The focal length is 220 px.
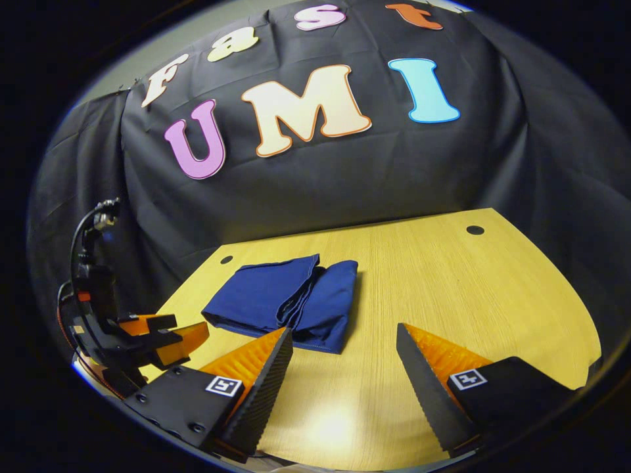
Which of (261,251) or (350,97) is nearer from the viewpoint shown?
(350,97)

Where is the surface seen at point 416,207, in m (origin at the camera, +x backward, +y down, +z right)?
(-0.631, -0.113, 0.331)

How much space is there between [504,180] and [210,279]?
1.12 m

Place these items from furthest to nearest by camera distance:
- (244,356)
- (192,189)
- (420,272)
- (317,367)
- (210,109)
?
1. (192,189)
2. (210,109)
3. (420,272)
4. (317,367)
5. (244,356)

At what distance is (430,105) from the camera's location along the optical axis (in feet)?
1.41

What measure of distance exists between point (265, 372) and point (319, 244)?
0.61 m

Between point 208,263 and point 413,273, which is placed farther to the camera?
point 208,263

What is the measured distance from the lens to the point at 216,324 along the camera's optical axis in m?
0.43

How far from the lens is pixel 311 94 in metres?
0.51

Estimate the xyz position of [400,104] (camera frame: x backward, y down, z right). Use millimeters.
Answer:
(-460, -443, 231)

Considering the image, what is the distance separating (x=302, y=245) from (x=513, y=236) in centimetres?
67.7

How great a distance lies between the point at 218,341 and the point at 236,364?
1.301 ft

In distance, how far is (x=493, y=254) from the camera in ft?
1.22

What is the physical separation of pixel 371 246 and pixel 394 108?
1.563ft

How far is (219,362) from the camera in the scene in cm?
9.1

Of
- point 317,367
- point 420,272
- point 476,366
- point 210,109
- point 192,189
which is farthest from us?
point 192,189

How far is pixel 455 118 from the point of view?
0.43m

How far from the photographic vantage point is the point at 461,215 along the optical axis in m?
0.57

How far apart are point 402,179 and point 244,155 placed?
0.54 metres

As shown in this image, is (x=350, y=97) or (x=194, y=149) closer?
(x=350, y=97)

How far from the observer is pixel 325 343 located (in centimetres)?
30.7

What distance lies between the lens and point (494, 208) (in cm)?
54.4

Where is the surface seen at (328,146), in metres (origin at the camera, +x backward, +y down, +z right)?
(-0.590, -0.315, 0.034)
